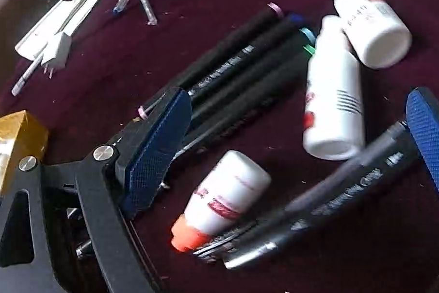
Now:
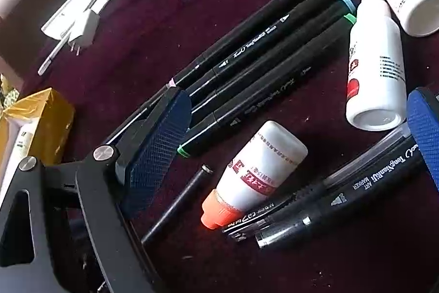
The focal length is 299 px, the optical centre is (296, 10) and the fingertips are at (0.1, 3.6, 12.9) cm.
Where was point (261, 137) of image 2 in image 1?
[224, 165]
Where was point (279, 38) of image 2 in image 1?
[244, 67]
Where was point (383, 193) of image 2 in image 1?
[338, 219]
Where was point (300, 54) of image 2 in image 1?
[262, 85]
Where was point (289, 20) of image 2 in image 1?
[252, 50]
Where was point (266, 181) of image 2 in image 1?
[230, 208]
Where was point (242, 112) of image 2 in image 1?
[208, 141]
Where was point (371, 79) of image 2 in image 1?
[327, 112]
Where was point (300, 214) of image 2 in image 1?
[264, 238]
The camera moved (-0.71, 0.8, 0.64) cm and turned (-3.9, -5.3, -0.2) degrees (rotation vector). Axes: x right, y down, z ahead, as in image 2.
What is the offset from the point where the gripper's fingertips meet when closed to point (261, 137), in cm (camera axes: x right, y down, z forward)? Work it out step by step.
Same point in image 1: (224, 165)
Lens distortion: too large to triangulate
Estimated depth ≈ 13.5 cm
Right of the camera ≈ -1.7 cm
Down from the camera ≈ 6.1 cm
Offset = (right, down, depth) - fingertips = (-1.7, 6.1, 13.5) - (0.1, 3.6, 12.9) = (-1.8, 2.5, 0.6) cm
Would closing now pinch that exact spot? no
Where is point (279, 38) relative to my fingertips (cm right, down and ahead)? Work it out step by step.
Same point in image 1: (244, 67)
Lens distortion: small
Without the rotation = (244, 67) rotated by (3.9, 5.3, 0.2) degrees = (272, 45)
Disparity in x = 272 - 279 = -7 px, too small to triangulate
Estimated depth ≈ 20.6 cm
Right of the camera = (x - centre x) * depth / focal length = (279 - 296) * 20.6 / 299 = -1.2 cm
Down from the camera = (y - centre y) * depth / focal length = (38 - 10) * 20.6 / 299 = 1.9 cm
Offset = (right, down, depth) - fingertips = (-1.2, 1.9, 20.6) - (0.1, 3.6, 12.9) = (-1.3, -1.7, 7.7) cm
Would closing now pinch that exact spot? no
